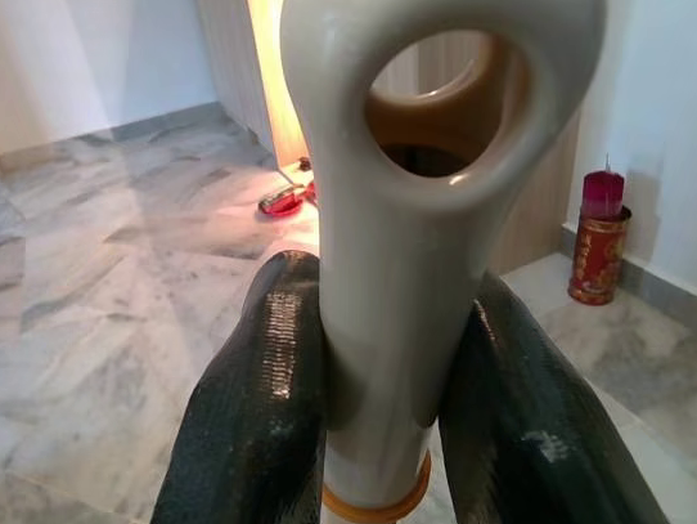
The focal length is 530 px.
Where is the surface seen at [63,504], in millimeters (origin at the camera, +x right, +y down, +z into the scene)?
(-515, 437, 956)

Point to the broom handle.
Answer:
[413, 195]

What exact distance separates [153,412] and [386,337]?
1161mm

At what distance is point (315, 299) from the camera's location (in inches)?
2.98

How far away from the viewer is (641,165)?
1119 mm

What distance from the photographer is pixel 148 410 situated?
1.117m

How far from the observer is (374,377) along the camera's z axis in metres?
0.074

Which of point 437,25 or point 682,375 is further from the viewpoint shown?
point 682,375

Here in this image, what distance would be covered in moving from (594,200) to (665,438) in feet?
1.551

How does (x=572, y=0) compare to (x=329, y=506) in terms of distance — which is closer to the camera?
(x=572, y=0)

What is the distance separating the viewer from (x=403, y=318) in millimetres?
66

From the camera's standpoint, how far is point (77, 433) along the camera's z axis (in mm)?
1083

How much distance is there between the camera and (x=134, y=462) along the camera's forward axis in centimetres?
101.2

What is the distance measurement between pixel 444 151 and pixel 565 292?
133.2 cm

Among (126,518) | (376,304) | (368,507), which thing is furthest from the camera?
(126,518)

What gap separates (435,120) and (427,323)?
0.026 m

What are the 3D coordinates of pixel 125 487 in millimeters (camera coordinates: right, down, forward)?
(-410, 413, 972)

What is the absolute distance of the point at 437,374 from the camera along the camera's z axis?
7.5cm
